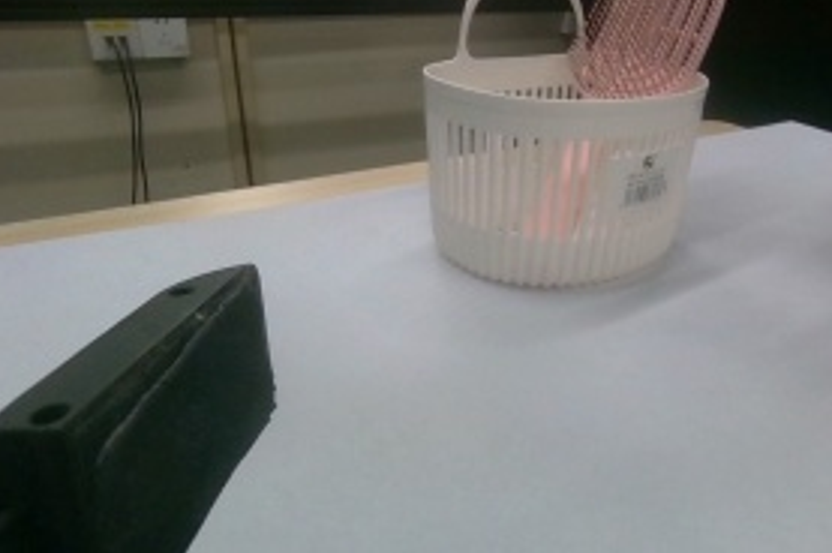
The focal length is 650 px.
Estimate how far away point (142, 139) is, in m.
1.33
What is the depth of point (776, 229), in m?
0.43
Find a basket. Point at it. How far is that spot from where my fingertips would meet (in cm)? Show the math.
Where the fingertips would meet: pixel (567, 289), depth ≈ 11.4 cm
Basket: pixel (560, 163), depth ≈ 30.5 cm
Forward = object depth - fingertip depth = 30.5 - 11.4 = 19.1 cm
Right of the fingertips ≈ 1.3 cm
Down from the fingertips ≈ -4.6 cm
Distance = √(forward² + right² + down²) = √(19.1² + 1.3² + (-4.6)²) = 19.7 cm
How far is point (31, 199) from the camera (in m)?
1.25
